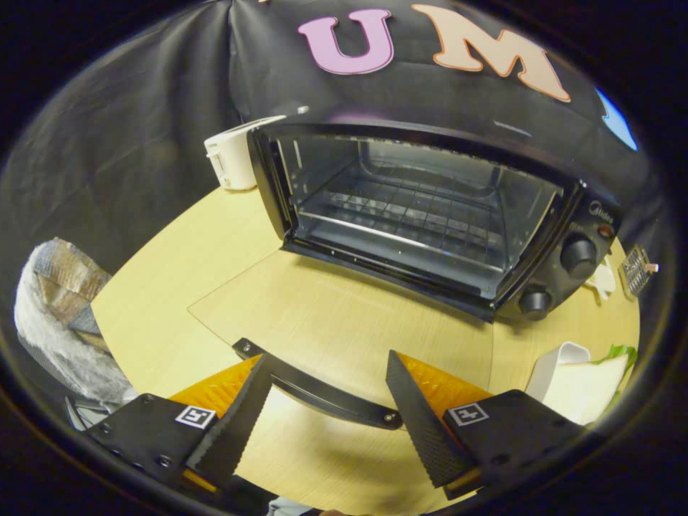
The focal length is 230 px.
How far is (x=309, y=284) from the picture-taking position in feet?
0.927

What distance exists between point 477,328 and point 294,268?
0.784 feet

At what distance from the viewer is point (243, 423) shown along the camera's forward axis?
0.232ft

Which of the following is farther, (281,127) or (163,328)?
(163,328)

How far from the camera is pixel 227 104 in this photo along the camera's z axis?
22.70 inches

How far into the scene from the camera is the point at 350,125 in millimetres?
148

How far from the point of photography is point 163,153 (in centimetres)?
48.7

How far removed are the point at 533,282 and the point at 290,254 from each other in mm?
292

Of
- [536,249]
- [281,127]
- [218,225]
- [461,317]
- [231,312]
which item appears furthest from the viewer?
[218,225]

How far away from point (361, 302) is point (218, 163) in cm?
45.4

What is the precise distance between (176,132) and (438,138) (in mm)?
772

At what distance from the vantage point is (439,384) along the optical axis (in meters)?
0.094

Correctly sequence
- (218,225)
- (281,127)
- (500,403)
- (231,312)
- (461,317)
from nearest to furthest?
1. (500,403)
2. (281,127)
3. (461,317)
4. (231,312)
5. (218,225)

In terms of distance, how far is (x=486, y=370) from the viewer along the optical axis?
0.599 ft

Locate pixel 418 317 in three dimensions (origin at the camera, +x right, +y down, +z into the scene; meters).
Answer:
(0.080, 0.072, 0.237)

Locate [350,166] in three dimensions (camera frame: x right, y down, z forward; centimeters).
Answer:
(1.1, -16.8, 35.1)

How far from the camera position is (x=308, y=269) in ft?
0.975

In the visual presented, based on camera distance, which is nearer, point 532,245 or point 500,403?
point 500,403

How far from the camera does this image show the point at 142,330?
0.877 feet

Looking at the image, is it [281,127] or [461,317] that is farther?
[461,317]

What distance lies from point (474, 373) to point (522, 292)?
0.104 metres

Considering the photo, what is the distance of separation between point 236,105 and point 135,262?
701 millimetres

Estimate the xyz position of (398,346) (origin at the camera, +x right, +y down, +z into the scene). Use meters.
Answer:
(0.056, 0.102, 0.219)
